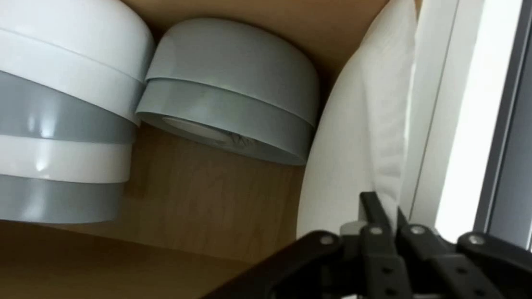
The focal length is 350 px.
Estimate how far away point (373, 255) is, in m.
0.10
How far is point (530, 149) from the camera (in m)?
0.19
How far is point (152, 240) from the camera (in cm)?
47.3
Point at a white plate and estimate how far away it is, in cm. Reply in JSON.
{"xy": [35, 157], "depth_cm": 27.4}
